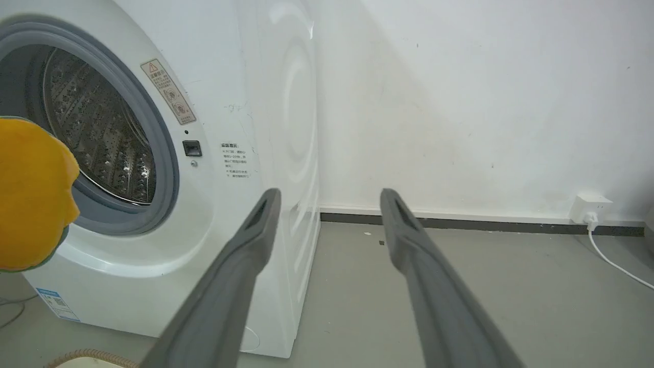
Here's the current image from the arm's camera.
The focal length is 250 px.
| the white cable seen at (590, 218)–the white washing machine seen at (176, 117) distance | 116.6 centimeters |
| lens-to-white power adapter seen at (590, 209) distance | 77.8 centimeters |
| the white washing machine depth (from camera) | 32.0 centimeters |
